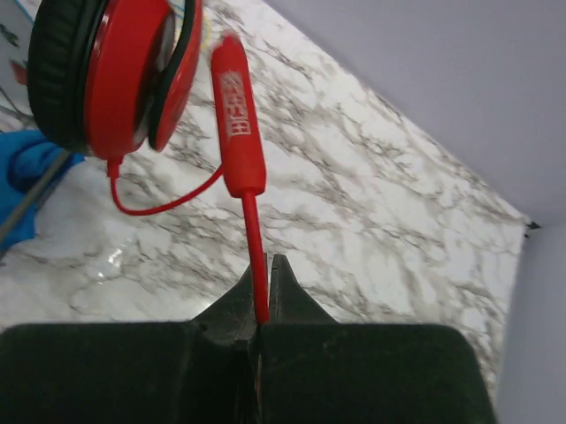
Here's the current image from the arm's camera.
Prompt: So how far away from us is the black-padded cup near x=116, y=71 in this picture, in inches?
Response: 5.3

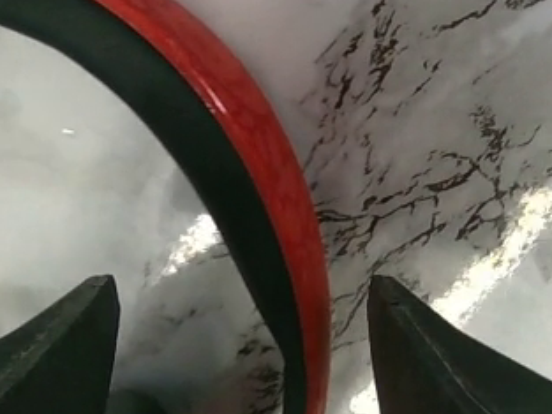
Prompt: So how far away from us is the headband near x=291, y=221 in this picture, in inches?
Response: 5.1

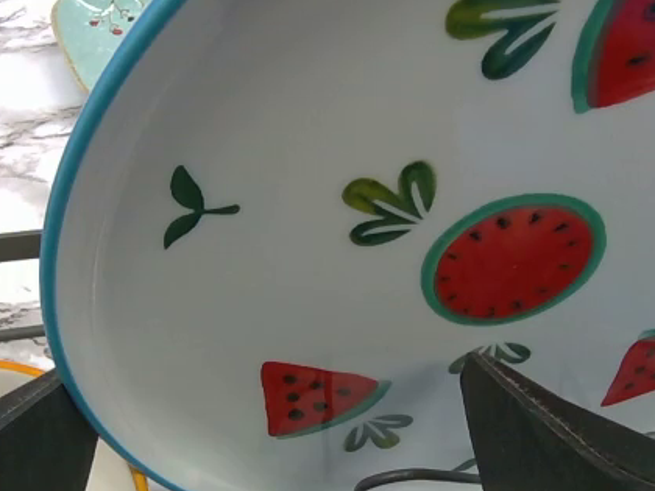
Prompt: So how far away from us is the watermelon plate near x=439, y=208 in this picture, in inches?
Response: 5.0

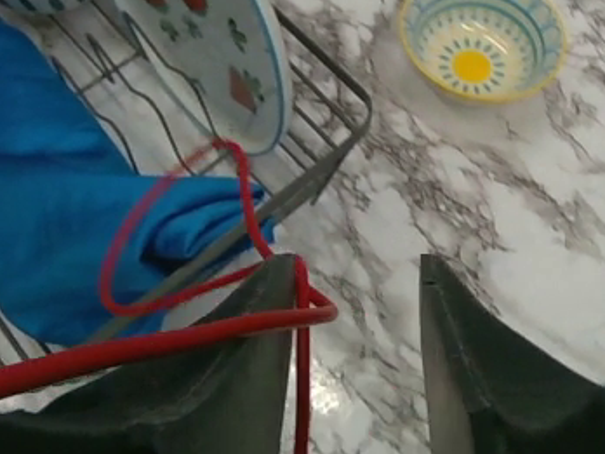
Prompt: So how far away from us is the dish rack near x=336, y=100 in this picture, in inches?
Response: 20.6

